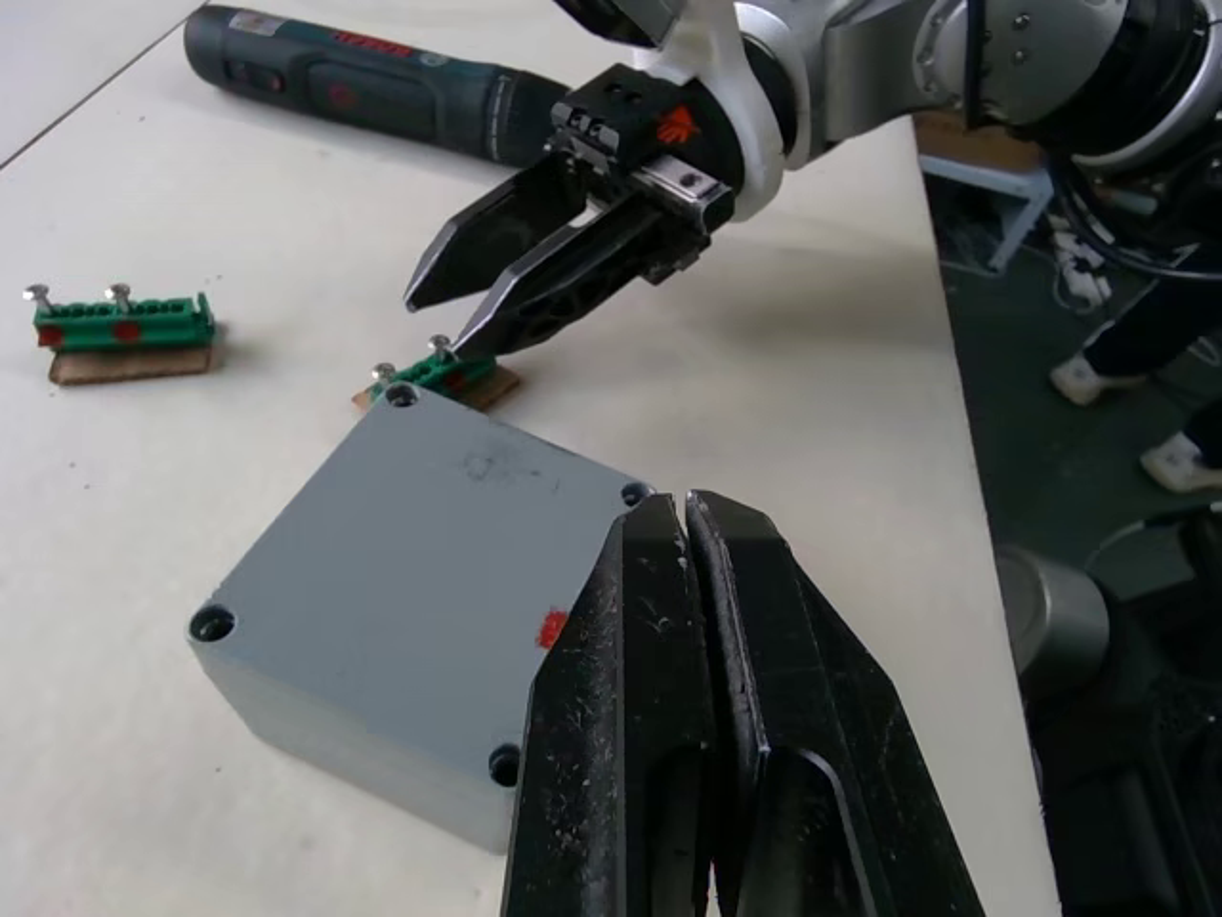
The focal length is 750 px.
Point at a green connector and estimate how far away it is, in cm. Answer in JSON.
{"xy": [155, 323], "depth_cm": 23.5}
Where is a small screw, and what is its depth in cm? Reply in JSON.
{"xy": [117, 295], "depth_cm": 22.7}
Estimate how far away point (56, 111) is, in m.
0.314
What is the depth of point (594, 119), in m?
0.217
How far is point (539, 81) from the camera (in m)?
0.320
